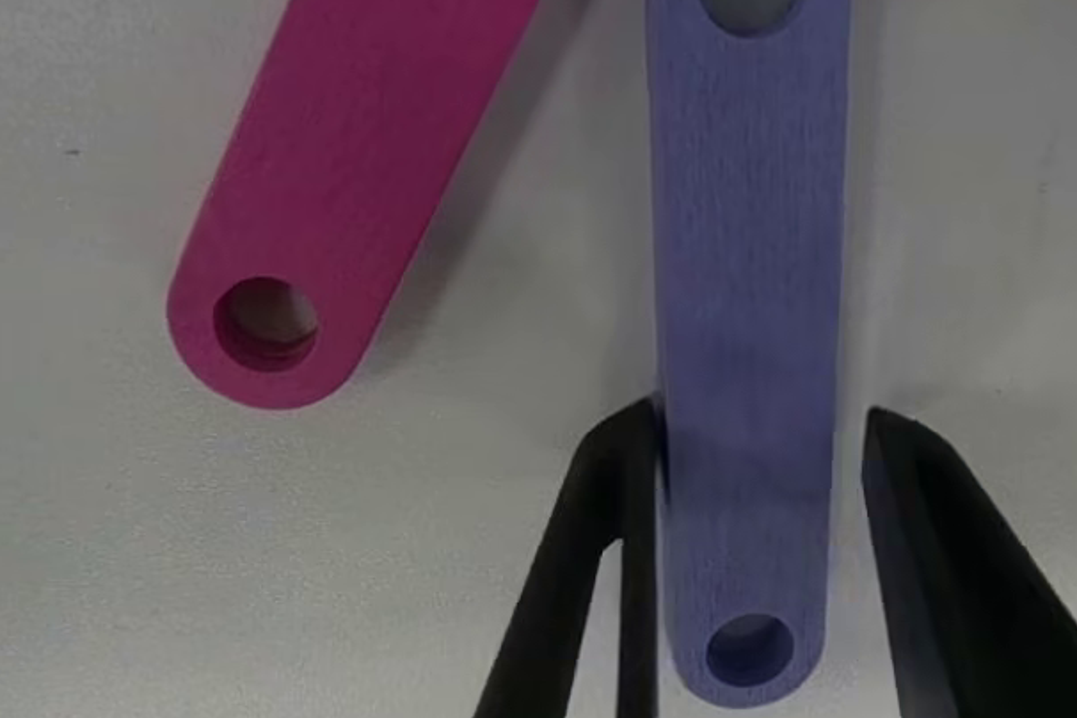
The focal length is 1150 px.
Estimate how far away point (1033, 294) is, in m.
0.118
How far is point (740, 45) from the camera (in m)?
0.095
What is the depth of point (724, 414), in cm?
11.1
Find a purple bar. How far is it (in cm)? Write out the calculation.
Position in the image: (747, 272)
Opposite edges: (656, 285), (843, 285)
Apparent span = 843 - 656 = 187 px
Actual span ~ 1.7 cm
Depth = focal length * actual span / apparent span = 1150 * 1.7 / 187 = 10.5 cm
